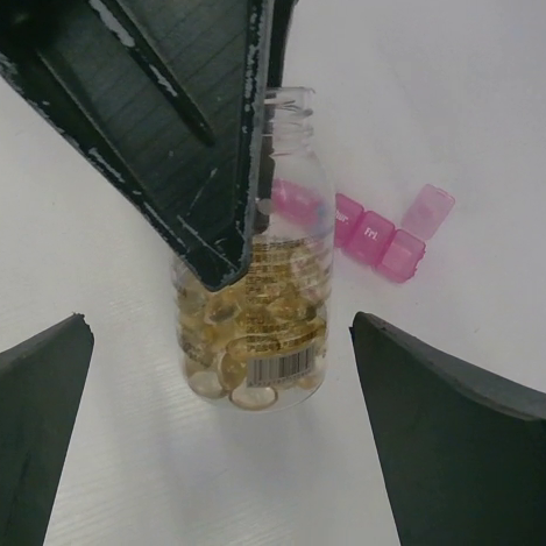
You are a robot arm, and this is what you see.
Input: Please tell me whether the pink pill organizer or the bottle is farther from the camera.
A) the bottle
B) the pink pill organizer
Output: B
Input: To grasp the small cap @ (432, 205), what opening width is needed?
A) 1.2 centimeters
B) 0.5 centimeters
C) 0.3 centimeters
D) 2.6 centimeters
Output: D
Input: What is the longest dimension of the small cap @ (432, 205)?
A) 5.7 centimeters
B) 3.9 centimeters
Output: B
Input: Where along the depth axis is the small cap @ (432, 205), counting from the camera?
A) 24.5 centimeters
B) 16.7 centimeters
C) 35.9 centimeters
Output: C
